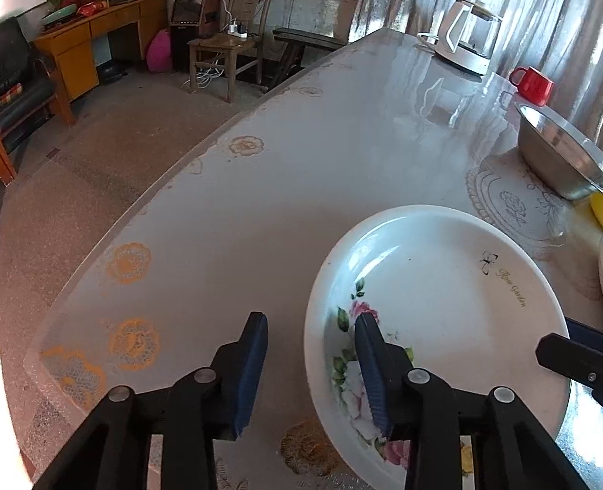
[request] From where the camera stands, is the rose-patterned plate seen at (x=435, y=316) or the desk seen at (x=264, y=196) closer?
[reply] rose-patterned plate
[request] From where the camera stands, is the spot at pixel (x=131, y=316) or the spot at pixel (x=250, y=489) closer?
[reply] spot at pixel (x=250, y=489)
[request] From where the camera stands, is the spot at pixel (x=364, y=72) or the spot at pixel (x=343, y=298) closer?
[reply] spot at pixel (x=343, y=298)
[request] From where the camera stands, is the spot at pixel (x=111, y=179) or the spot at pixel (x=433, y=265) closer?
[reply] spot at pixel (x=433, y=265)
